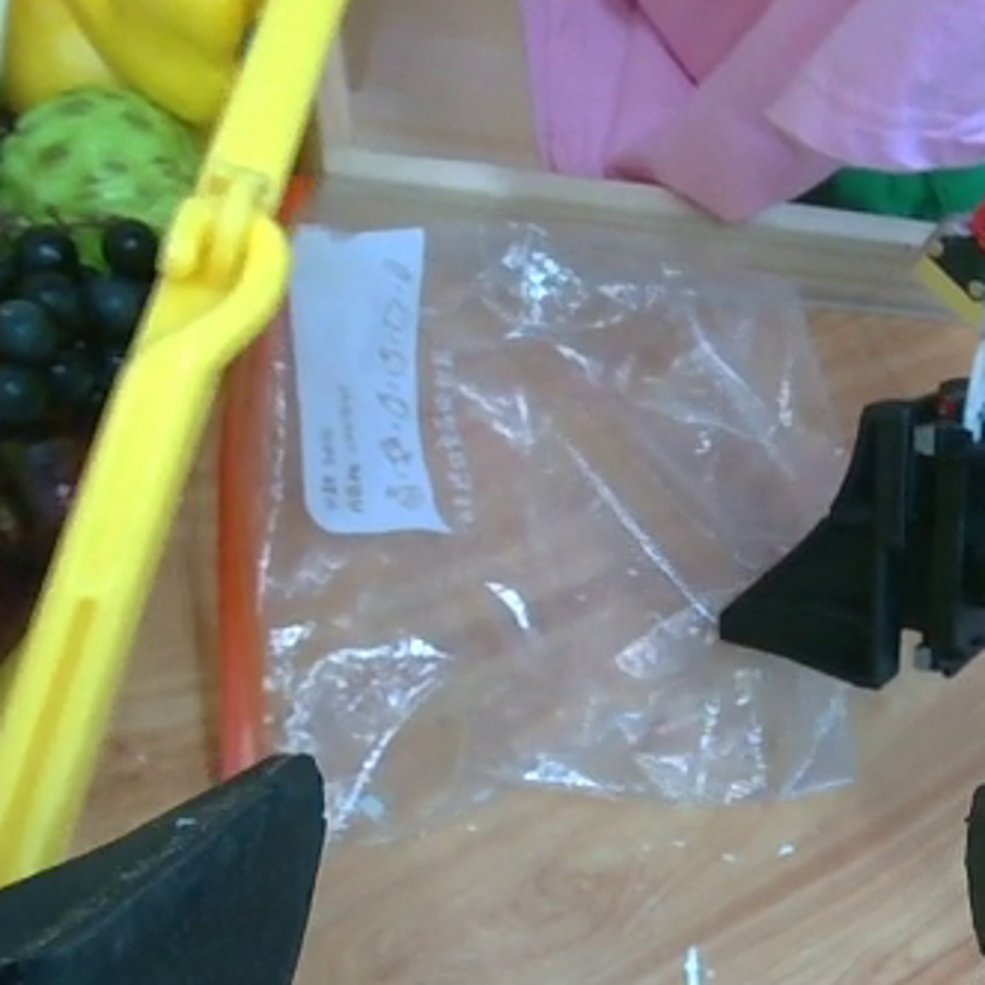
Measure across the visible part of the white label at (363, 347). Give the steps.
Real size ≈ 10.8 cm
Edge pixels: (355, 236), (378, 532)
Size in pixels = √((378 − 355)² + (532 − 236)²) = 297 px
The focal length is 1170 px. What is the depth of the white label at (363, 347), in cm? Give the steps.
Distance = focal length × real size / size in pixels = 1170 × 10.8 / 297 = 42.5 cm
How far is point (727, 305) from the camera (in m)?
0.569
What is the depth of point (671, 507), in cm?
51.3
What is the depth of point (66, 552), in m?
0.169
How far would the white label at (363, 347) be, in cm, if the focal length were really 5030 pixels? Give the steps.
Distance = focal length × real size / size in pixels = 5030 × 10.8 / 297 = 182.9 cm
